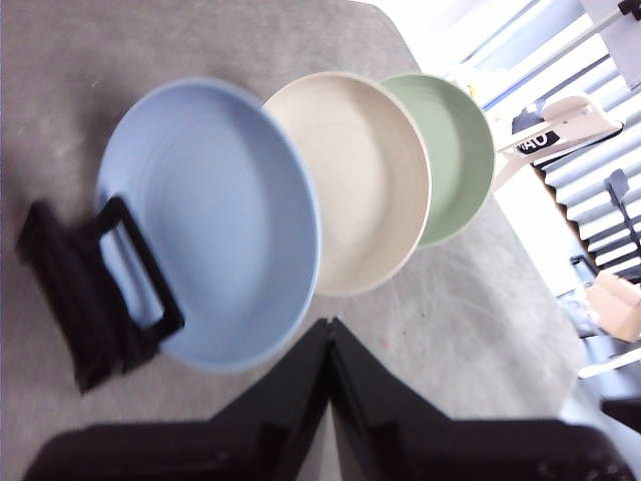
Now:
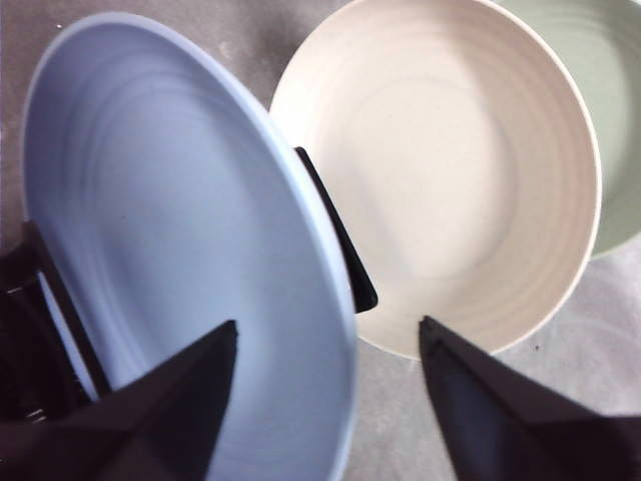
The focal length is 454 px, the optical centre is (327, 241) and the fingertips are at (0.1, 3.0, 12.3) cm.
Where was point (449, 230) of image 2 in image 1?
[357, 212]
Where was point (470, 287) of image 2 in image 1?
[371, 245]
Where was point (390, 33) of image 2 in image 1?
[318, 97]
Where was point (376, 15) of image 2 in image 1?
[309, 87]
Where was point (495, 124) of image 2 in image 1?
[380, 150]
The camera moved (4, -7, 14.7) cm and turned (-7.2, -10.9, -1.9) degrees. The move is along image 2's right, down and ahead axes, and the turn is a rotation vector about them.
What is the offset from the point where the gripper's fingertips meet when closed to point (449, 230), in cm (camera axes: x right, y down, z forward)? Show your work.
Same point in image 1: (357, 212)
Lens distortion: small
With the camera's turn undone = (357, 212) rotated by (7.2, 10.9, 1.9) degrees = (449, 154)
Shift in y = 154 − 230 = -76 px
Pixels from centre = 154 − 241 = -87 px
Depth = (focal length × move down − pixels from centre × move ahead) / shift = (454 × (-7) − (-87) × 14.7) / (-76) = (-3178 − (-1278.9)) / (-76) = -1899.1 / (-76) = 25.0 cm
Right of the camera = (x − centre x) × depth / focal length = (449 − 327) × 25.0 / 454 = 6.7 cm
Down from the camera = (y − centre y) × depth / focal length = (230 − 241) × 25.0 / 454 = -0.6 cm
Offset = (right, down, depth) − fingertips = (6.7, -0.6, 25.0) − (0.1, 3.0, 12.3) = (6.6, -3.6, 12.7) cm
Between the fingers? no
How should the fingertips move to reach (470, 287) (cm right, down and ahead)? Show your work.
Same point in image 1: (371, 245)
Lens distortion: small
With the camera's turn undone = (371, 245) rotated by (7.2, 10.9, 1.9) degrees = (462, 190)
Shift in y = 190 − 287 = -97 px
Pixels from centre = 190 − 241 = -51 px
Depth = (focal length × move down − pixels from centre × move ahead) / shift = (454 × (-7) − (-51) × 14.7) / (-97) = (-3178 − (-749.7)) / (-97) = -2428.3 / (-97) = 25.0 cm
Right of the camera = (x − centre x) × depth / focal length = (470 − 327) × 25.0 / 454 = 7.9 cm
Down from the camera = (y − centre y) × depth / focal length = (287 − 241) × 25.0 / 454 = 2.5 cm
Offset = (right, down, depth) − fingertips = (7.9, 2.5, 25.0) − (0.1, 3.0, 12.3) = (7.8, -0.5, 12.7) cm
Between the fingers? no
